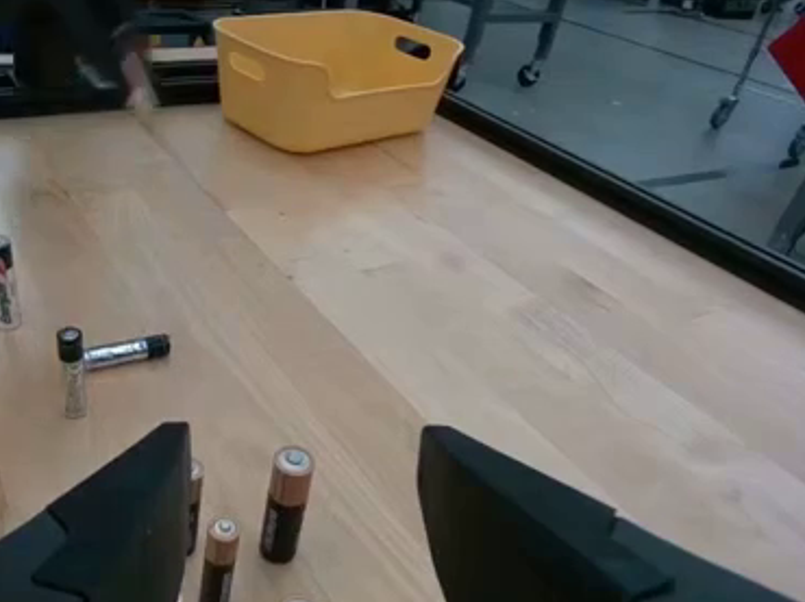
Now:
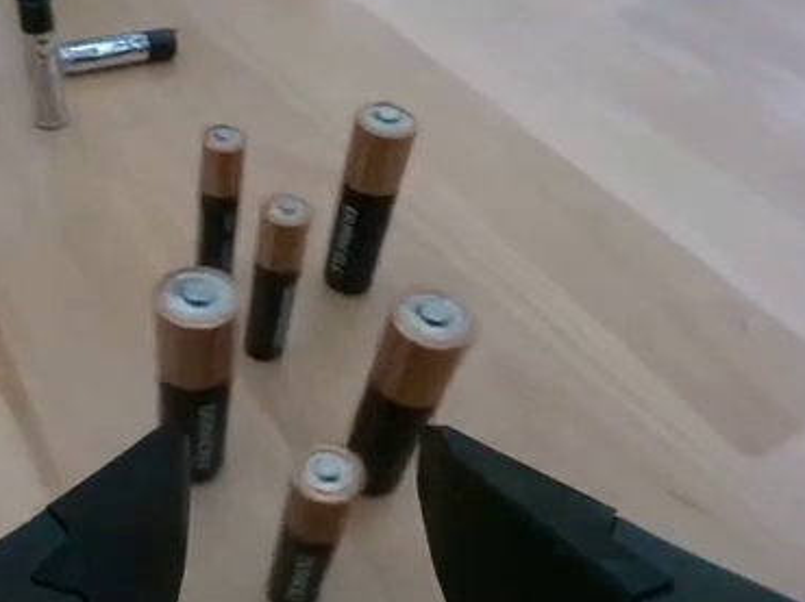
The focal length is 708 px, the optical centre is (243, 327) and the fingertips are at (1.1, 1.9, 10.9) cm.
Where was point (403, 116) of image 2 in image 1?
[305, 457]
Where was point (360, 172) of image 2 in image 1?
[278, 492]
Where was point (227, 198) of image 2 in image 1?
[193, 503]
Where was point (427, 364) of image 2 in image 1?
out of view
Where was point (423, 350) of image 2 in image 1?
out of view
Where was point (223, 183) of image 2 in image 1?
[188, 495]
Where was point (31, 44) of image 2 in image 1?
[66, 368]
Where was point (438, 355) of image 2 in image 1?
out of view
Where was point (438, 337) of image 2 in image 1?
out of view
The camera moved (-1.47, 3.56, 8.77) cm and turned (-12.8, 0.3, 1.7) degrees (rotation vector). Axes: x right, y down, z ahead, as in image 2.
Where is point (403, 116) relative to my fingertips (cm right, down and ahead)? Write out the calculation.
Same point in image 1: (305, 457)
Lens distortion: small
Without the rotation = (305, 457) rotated by (12.8, -0.3, -1.7) degrees = (302, 296)
Parallax in y = 296 − 116 = 180 px
Pixels from centre = 296 − 327 = -31 px
Depth = (focal length × move down − pixels from centre × move ahead) / parallax = (708 × 3.56 − (-31) × 8.77) / 180 = (2520.48 − (-271.87)) / 180 = 2792.35 / 180 = 15.5 cm
Right of the camera = (x − centre x) × depth / focal length = (403 − 243) × 15.5 / 708 = 3.5 cm
Down from the camera = (y − centre y) × depth / focal length = (116 − 327) × 15.5 / 708 = -4.6 cm
From the fingertips = (right, down, depth) − fingertips = (3.5, -4.6, 15.5) − (1.1, 1.9, 10.9) = (2.4, -6.5, 4.6) cm
Between the fingers? no
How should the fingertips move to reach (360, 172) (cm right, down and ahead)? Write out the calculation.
Same point in image 1: (278, 492)
Lens distortion: small
Without the rotation = (278, 492) rotated by (12.8, -0.3, -1.7) degrees = (276, 330)
Parallax in y = 330 − 172 = 158 px
Pixels from centre = 330 − 327 = 3 px
Depth = (focal length × move down − pixels from centre × move ahead) / parallax = (708 × 3.56 − 3 × 8.77) / 158 = (2520.48 − 26.31) / 158 = 2494.17 / 158 = 15.8 cm
Right of the camera = (x − centre x) × depth / focal length = (360 − 243) × 15.8 / 708 = 2.6 cm
Down from the camera = (y − centre y) × depth / focal length = (172 − 327) × 15.8 / 708 = -3.5 cm
From the fingertips = (right, down, depth) − fingertips = (2.6, -3.5, 15.8) − (1.1, 1.9, 10.9) = (1.5, -5.4, 4.9) cm
Between the fingers? no
